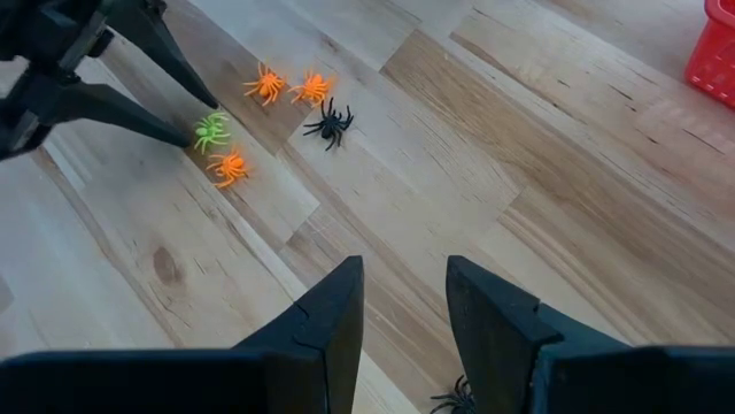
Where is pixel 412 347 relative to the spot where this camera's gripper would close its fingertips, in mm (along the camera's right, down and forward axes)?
(11, 59, 99)

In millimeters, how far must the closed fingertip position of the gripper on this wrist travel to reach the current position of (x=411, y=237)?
111

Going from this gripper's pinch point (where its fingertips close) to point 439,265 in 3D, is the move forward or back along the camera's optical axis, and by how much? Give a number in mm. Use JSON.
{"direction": "forward", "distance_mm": 103}

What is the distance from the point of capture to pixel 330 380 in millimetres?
61

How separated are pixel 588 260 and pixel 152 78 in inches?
13.23

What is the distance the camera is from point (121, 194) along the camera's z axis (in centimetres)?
28.6

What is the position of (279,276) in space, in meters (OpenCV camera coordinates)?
(-0.060, 0.044, 0.238)

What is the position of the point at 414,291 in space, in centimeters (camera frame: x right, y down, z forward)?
(2.3, 4.8, 21.3)

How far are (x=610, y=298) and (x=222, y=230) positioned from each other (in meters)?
0.23

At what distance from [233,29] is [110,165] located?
0.475 feet

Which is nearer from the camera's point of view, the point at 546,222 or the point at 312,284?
the point at 546,222

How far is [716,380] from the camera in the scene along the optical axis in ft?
0.12

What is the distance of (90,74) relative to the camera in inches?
12.59

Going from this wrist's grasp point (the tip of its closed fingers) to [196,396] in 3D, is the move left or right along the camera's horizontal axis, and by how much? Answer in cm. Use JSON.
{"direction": "left", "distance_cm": 2.8}

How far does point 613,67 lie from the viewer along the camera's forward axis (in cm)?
20.6

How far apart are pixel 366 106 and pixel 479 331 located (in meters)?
0.19

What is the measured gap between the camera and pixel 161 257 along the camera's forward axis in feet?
0.87

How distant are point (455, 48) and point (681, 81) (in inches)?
4.81

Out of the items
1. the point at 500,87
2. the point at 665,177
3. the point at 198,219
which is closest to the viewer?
the point at 665,177

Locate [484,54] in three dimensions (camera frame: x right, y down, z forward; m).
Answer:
(0.067, -0.093, 0.227)

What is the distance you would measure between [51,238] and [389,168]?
0.926 ft

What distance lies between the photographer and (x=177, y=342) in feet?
0.82

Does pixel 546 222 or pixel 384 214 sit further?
pixel 384 214

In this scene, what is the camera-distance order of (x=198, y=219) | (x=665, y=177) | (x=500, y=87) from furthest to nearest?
(x=198, y=219) > (x=500, y=87) > (x=665, y=177)

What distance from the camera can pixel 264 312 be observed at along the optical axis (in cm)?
23.6

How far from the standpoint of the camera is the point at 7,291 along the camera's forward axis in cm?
30.0
